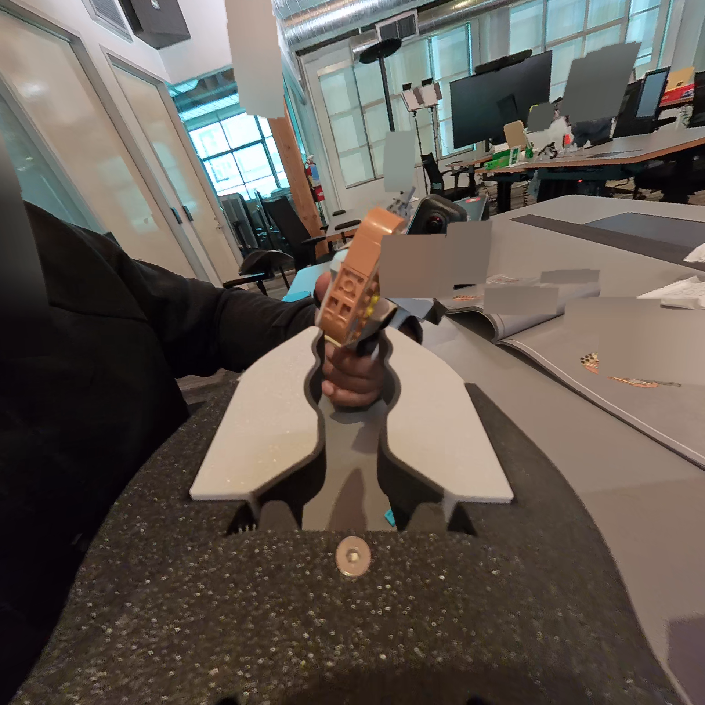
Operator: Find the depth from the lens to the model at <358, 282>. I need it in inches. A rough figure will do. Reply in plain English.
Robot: Looking through the camera, the model at <358, 282> is about 6 inches away.
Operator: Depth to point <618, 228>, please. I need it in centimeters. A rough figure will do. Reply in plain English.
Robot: From the viewpoint of this photo, point <618, 228> is 50 centimeters away.
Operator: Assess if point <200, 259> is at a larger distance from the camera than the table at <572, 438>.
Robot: Yes.
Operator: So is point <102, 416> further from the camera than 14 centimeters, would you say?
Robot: Yes.
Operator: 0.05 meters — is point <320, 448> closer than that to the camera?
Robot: No.
